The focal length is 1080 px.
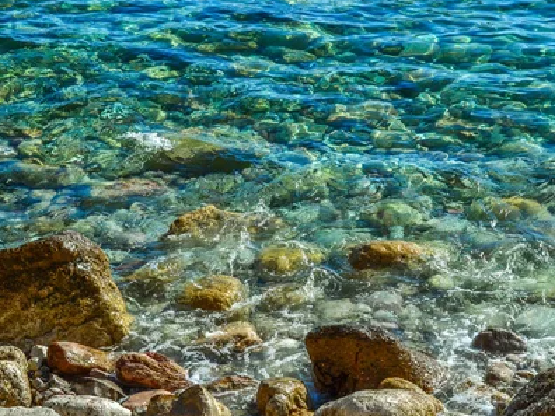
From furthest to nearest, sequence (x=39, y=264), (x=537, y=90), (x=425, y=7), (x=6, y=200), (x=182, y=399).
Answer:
(x=425, y=7), (x=537, y=90), (x=6, y=200), (x=39, y=264), (x=182, y=399)

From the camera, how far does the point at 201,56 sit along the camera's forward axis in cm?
1622

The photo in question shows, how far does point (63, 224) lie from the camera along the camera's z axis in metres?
11.5

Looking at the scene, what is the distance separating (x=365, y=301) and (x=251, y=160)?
3573 mm

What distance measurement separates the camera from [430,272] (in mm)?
10151

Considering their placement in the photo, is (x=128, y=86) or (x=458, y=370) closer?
(x=458, y=370)

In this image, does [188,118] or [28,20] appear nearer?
[188,118]

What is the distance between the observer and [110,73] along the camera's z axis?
15.7 metres

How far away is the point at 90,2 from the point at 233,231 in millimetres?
9362

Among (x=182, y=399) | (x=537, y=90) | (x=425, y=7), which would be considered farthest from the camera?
(x=425, y=7)

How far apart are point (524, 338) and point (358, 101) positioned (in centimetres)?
600

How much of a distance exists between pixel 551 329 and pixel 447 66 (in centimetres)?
701

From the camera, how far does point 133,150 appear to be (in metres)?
13.2

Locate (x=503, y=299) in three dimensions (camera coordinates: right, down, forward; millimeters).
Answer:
(2057, 828, 9724)

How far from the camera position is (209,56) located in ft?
53.2

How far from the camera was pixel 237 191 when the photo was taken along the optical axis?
12.1 metres

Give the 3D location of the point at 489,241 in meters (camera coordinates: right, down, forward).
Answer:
(2.13, 0.34, 10.77)

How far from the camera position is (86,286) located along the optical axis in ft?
29.9

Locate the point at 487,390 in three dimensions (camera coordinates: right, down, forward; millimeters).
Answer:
(1596, 1389, 8143)

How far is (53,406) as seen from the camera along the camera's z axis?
7.35 m

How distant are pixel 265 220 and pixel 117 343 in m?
2.75

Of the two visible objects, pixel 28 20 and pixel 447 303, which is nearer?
pixel 447 303

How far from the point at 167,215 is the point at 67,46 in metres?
6.14
